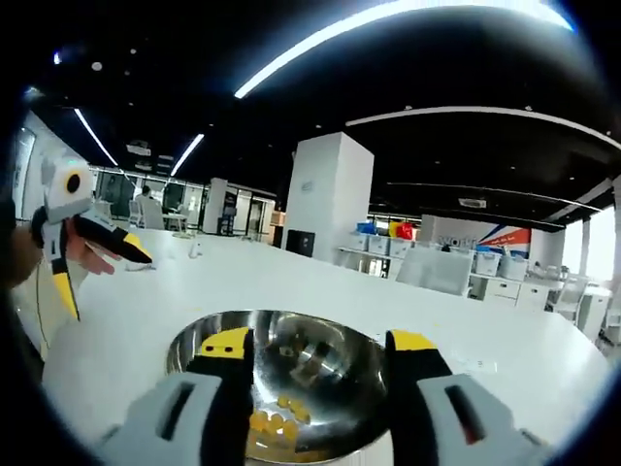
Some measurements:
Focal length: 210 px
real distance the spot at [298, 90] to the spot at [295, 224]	2.08 m
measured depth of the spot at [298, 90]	2.25 m
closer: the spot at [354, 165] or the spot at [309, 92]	The spot at [309, 92]
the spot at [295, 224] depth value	3.33 m
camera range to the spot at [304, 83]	2.08 m
